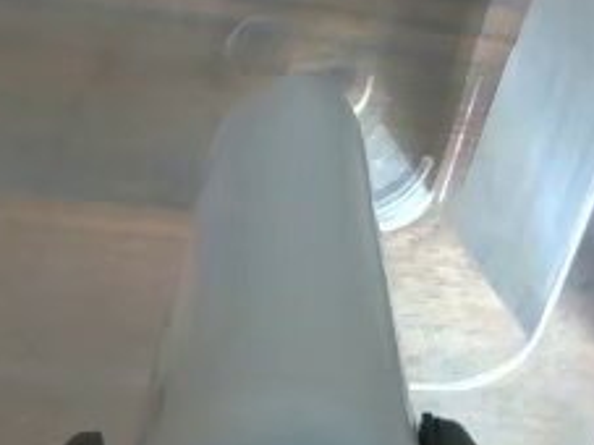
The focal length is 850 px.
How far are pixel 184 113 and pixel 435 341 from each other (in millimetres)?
122

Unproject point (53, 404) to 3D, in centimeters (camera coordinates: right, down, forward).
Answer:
(-8.3, 6.1, 28.6)

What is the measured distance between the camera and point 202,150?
0.245m

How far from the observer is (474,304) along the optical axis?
0.294m

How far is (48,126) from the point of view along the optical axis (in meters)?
0.234

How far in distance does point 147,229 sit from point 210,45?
0.200ft

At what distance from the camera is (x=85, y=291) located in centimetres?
26.5

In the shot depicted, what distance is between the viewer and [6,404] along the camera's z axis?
28.2 cm

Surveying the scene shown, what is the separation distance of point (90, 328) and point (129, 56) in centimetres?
9.4

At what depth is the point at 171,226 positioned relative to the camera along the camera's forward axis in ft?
0.845

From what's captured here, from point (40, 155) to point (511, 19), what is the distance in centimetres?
13.9

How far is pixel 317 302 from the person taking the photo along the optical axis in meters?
0.097

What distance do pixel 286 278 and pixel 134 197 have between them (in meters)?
0.158

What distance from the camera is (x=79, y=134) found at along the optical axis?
0.237 meters

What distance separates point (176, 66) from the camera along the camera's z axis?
0.760 feet

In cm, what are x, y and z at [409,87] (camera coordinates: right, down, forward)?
(3.2, -3.9, 24.7)

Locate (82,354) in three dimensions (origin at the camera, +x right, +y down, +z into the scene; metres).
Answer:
(-0.071, 0.043, 0.277)
